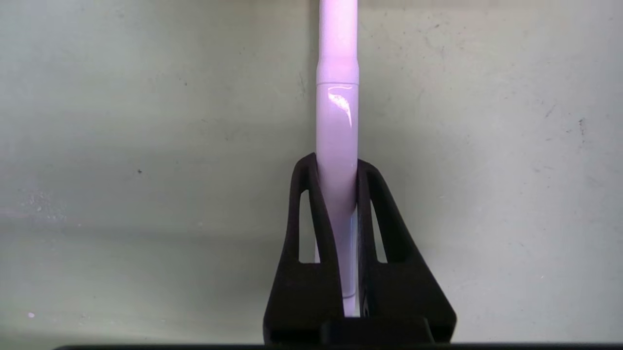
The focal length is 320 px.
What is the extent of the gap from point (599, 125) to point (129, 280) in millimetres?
210

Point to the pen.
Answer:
(337, 131)

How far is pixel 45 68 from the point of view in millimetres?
132

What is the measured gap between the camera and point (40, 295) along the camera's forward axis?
0.477ft

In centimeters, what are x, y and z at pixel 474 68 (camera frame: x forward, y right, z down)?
(12.4, 6.5, -4.3)

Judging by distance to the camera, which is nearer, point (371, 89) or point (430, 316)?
point (430, 316)

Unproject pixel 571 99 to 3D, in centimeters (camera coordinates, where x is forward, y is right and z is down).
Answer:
(12.3, 10.3, -3.1)

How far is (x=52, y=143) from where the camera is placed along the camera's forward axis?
0.136 metres

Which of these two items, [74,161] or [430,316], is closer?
[430,316]

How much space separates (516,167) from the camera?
0.418ft

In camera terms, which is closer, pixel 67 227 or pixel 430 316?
pixel 430 316

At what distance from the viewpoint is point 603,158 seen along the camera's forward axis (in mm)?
125

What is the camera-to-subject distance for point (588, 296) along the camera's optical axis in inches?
5.22

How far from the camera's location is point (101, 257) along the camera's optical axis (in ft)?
0.464

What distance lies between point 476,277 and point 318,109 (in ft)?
0.331

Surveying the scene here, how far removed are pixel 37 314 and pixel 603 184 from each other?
257 millimetres

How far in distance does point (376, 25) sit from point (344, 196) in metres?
0.073

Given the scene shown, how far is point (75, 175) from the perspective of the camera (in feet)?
0.451
